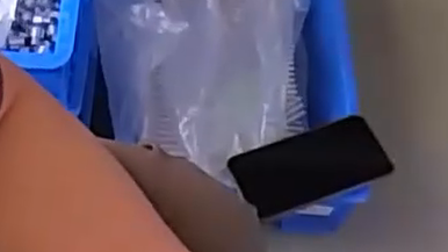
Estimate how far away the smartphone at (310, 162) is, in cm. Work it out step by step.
Edge pixels: (240, 192), (380, 143)
Physical size parallel to the image plane ≈ 15.7 cm
Apparent size = √((380 − 240)² + (192 − 143)²) = 148 px
Focal length ≈ 750 px
Distance from the camera = focal length × physical size / apparent size = 750 × 15.7 / 148 = 79.6 cm
